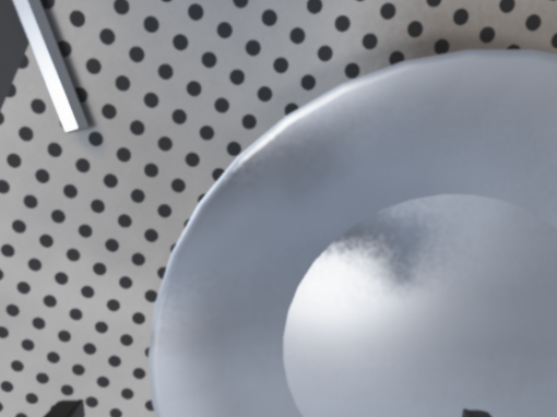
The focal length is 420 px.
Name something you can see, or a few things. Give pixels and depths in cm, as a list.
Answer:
- plate (411, 280): 16.2 cm

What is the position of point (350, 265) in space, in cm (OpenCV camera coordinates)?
(2.7, 2.2, 16.1)

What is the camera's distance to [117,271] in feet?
0.545

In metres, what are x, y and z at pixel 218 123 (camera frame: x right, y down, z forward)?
(-0.021, -0.031, 0.153)

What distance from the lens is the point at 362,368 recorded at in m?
0.170

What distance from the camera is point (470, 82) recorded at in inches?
5.09

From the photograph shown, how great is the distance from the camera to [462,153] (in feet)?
0.478

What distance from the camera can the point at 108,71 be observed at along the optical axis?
0.150 meters

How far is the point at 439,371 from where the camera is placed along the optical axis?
17.0 centimetres

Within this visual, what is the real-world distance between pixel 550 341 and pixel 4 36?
0.233m

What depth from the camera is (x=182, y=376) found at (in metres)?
0.153

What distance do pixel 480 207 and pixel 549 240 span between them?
0.100 feet

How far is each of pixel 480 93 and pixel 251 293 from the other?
0.336ft

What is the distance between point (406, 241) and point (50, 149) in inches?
5.36

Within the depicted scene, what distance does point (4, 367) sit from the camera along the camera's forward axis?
0.576ft
